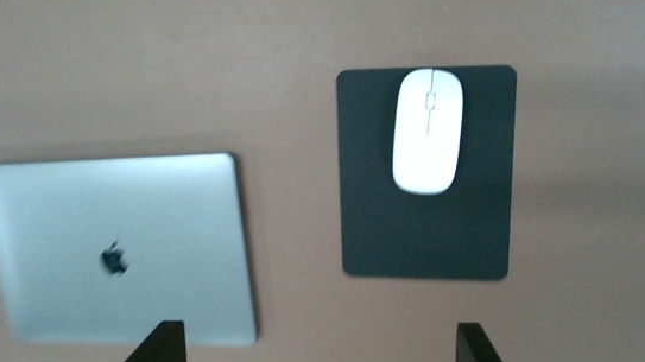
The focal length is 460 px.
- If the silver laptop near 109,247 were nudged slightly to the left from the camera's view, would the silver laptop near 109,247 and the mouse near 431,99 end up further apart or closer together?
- Further apart.
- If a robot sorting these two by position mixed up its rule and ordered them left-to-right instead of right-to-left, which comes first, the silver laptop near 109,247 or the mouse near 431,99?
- The silver laptop.
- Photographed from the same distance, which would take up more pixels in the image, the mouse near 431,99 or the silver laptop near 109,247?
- The silver laptop.
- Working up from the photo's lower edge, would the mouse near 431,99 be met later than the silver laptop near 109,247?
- Yes.
